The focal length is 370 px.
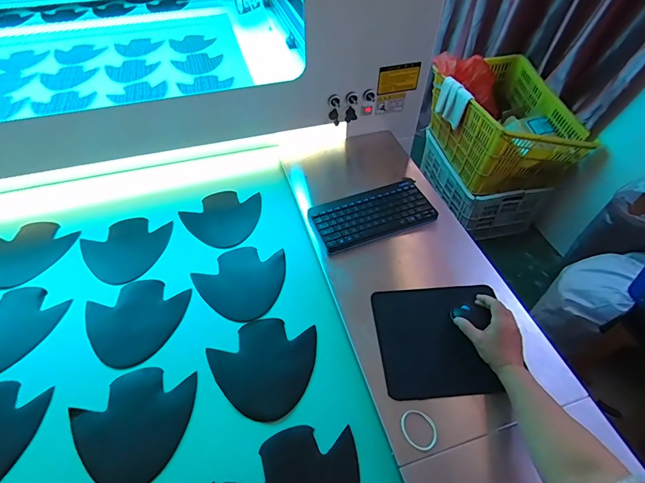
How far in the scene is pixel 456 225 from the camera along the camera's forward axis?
0.86 metres

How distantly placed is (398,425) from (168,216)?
696mm

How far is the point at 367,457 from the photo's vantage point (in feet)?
1.89

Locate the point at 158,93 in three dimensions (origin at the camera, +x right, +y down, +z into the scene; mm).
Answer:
(-582, -527, 1309)

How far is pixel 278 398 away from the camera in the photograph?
64.1cm

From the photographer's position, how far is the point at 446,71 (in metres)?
1.75

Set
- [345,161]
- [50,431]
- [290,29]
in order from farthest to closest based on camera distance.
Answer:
1. [290,29]
2. [345,161]
3. [50,431]

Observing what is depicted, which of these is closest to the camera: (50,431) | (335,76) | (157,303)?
(50,431)

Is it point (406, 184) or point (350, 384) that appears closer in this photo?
point (350, 384)

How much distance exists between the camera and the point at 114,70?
56.90 inches

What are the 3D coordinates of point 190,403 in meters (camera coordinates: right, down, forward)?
(-0.226, 0.277, 0.632)

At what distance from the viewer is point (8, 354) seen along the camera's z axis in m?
0.69

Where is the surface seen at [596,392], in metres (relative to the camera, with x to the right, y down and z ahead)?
(0.830, 0.458, 1.118)

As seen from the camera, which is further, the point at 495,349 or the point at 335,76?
the point at 335,76

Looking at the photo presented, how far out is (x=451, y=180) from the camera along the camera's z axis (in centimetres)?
180.6

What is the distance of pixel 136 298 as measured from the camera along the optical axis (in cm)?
76.7

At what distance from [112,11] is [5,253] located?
171.3 cm

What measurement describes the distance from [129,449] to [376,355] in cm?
43.0

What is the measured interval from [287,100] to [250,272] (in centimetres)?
53.0

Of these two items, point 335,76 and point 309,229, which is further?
point 335,76

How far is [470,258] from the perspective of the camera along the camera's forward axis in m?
0.82

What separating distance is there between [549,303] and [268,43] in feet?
5.26

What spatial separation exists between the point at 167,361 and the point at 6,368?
29.3 cm
